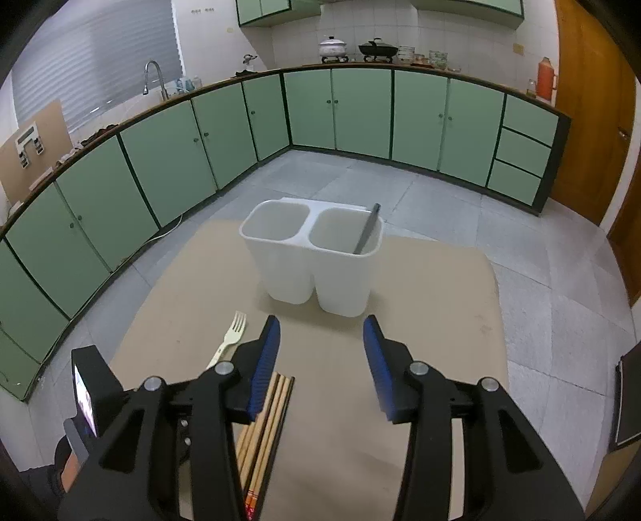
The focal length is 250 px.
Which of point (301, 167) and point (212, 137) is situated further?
point (301, 167)

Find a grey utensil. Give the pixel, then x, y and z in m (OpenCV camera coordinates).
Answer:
[367,231], at (0.050, -0.034, 0.265)

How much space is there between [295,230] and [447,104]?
1496 millimetres

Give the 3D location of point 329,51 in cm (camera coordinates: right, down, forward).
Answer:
(6.4, -167.1, 140.8)

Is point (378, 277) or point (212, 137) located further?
point (212, 137)

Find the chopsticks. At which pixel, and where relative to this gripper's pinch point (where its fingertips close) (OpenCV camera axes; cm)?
(269,421), offset (-5.9, 13.8, 9.5)

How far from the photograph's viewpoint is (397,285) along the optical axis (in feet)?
1.133

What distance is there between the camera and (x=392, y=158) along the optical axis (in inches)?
64.81

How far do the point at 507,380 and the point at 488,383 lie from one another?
261 millimetres

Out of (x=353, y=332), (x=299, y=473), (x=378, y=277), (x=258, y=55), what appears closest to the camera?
(x=299, y=473)

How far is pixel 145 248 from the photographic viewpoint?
4.200ft

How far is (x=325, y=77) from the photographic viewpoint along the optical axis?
143.7 cm

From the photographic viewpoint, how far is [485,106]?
998mm

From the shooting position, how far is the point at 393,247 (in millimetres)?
400

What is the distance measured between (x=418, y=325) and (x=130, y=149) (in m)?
1.501

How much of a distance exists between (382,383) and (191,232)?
151.7 cm

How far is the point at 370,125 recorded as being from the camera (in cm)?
155.3

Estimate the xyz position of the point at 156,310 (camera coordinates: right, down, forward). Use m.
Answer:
(-0.279, 0.081, 0.340)

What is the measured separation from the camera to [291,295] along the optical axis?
1.063 feet
